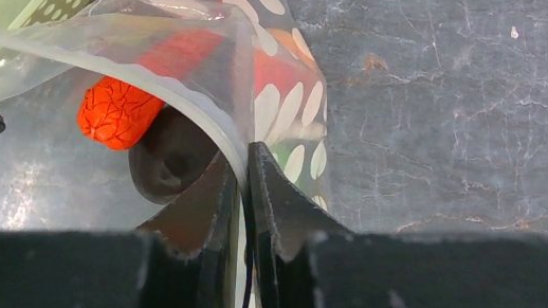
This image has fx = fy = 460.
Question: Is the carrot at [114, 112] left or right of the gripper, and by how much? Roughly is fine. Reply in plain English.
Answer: Looks like 7cm left.

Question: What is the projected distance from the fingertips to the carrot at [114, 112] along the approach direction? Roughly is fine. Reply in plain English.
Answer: 7cm more.

